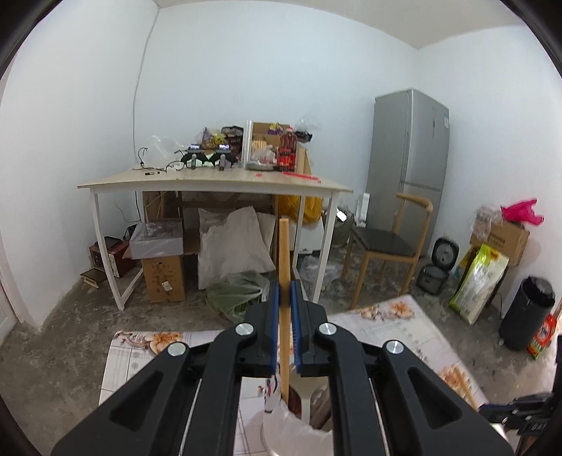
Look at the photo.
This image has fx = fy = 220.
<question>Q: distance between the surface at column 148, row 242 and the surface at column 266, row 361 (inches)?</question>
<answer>I'd say 42.7 in.</answer>
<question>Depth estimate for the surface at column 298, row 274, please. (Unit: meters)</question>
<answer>1.505 m, roughly.</answer>
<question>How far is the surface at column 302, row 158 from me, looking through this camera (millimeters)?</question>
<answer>I'd say 1184 mm.</answer>
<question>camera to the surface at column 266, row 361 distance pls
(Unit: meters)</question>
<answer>It's 0.067 m away.</answer>
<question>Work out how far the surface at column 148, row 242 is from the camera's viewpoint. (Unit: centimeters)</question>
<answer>Estimated at 93.1 cm.</answer>
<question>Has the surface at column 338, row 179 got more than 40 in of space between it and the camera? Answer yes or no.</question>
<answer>yes</answer>
